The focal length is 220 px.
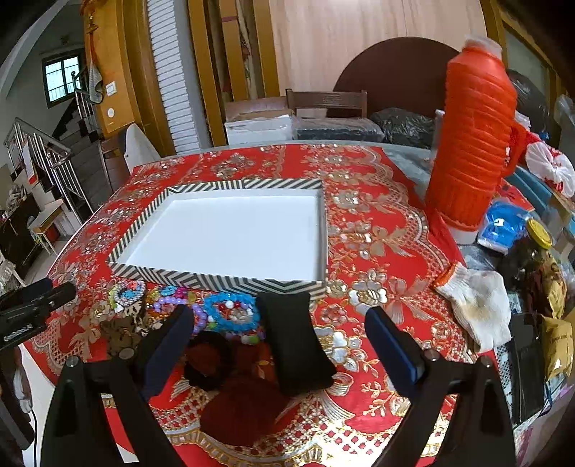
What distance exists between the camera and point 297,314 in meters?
0.21

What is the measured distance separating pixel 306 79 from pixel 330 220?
1.08 metres

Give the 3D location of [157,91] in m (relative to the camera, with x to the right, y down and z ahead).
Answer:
(-0.713, -0.919, 0.925)

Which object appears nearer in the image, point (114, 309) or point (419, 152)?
point (114, 309)

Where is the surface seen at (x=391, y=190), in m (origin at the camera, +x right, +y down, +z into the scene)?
(0.237, -0.115, 0.405)

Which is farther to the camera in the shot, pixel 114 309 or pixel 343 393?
pixel 114 309

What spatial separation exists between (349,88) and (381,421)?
1308 mm

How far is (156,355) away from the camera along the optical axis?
0.07 metres

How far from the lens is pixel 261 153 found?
23.88 inches

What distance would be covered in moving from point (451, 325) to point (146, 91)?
5.213 ft

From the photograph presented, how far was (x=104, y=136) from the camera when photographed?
1.04 metres

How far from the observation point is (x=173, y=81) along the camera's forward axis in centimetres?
89.1

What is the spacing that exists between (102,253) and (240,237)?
307 millimetres

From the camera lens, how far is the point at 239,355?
0.655 ft

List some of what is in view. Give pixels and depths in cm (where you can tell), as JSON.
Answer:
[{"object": "orange thermos", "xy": [473, 144]}, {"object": "white work glove", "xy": [478, 305]}, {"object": "dark red scrunchie", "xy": [244, 413], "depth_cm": 14.5}, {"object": "black headband", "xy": [295, 341], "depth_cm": 18.7}, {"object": "jar", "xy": [536, 252]}]

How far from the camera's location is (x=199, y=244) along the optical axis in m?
0.33

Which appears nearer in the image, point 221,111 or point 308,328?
point 308,328

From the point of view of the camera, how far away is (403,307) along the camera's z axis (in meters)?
0.22
